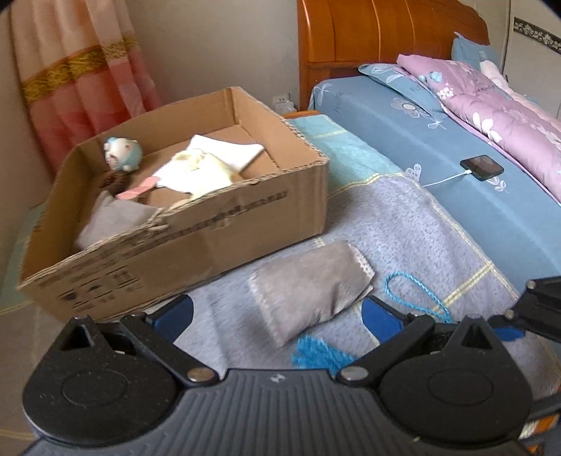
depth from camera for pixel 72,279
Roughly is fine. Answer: 136 millimeters
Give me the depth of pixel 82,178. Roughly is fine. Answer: 279 millimeters
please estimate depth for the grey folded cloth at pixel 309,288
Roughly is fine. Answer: 179 millimeters
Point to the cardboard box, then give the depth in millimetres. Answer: 210,225, 164 millimeters
